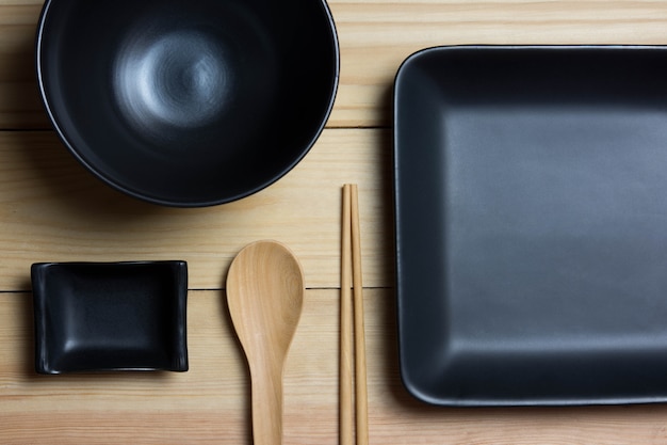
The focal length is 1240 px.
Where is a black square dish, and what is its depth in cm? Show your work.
Pixel: (110, 316)
Edge pixels: (34, 316), (184, 315)
Span in the image = sqrt((184 - 34)^2 + (316 - 315)^2) = 150 px
Actual span ≈ 8.9 cm
Depth = focal length * actual span / span in the image = 1240 * 8.9 / 150 = 73.6 cm
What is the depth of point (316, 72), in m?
0.72
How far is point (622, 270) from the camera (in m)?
0.75
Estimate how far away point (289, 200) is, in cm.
74.6
